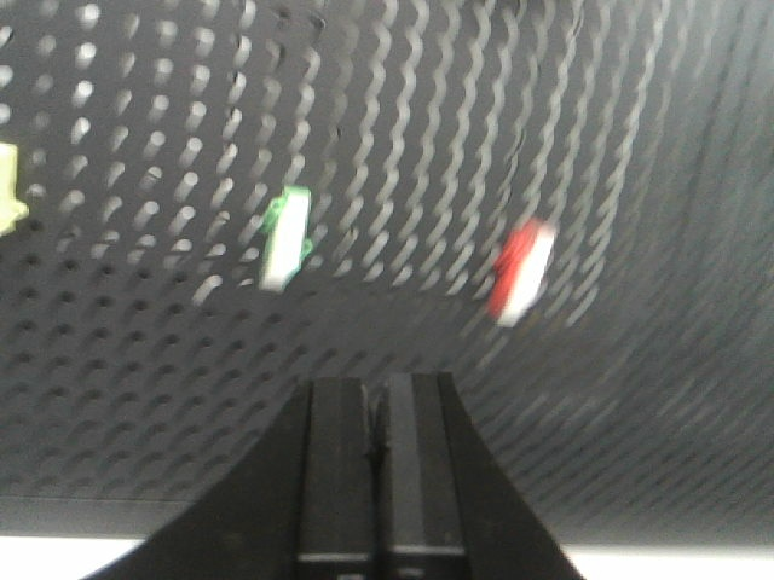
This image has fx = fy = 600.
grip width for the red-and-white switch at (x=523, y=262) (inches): 1
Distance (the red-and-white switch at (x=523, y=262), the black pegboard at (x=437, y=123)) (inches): 3
